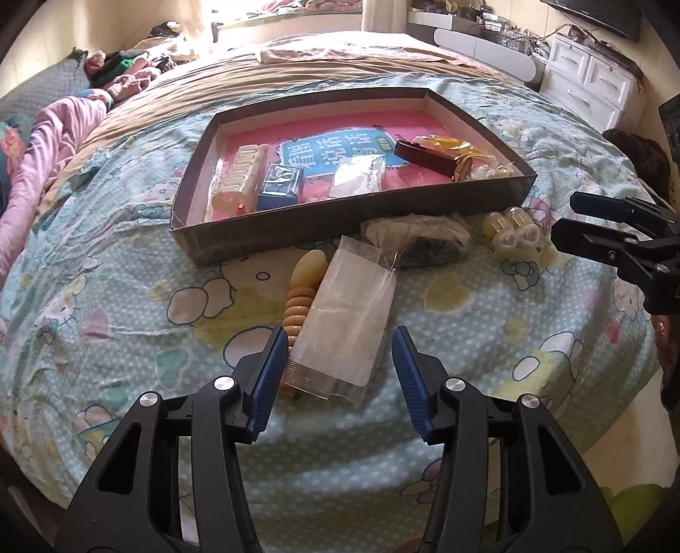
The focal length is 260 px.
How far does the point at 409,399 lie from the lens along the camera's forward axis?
0.086 meters

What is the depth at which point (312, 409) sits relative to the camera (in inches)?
4.70

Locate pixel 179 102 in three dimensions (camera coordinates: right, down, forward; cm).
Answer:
(-41.0, -44.0, 47.2)

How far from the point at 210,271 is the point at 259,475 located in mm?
138

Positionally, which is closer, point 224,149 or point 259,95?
point 224,149

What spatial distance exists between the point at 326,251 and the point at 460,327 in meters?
0.102

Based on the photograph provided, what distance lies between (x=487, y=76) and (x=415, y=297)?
2.705ft

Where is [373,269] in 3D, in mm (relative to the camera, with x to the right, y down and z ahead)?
(19, -4, 150)

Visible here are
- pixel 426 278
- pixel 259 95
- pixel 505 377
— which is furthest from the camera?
pixel 259 95

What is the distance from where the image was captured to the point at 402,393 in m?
0.123

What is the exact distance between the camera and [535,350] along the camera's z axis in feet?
0.424

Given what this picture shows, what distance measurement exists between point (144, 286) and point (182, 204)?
0.235ft

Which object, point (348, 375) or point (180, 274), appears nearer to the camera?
point (348, 375)

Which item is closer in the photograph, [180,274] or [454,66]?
[180,274]

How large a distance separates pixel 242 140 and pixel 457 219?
0.266m

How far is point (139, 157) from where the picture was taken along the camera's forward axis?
1.023 feet

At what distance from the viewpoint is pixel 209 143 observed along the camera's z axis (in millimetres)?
243

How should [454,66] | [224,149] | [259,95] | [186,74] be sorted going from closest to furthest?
[224,149] < [259,95] < [454,66] < [186,74]

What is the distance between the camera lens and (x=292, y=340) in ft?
0.419

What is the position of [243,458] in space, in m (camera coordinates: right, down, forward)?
(-0.048, 0.093, 0.104)

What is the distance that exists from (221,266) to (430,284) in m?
0.144

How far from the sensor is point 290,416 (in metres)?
0.118

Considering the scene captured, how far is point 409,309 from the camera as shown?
153mm
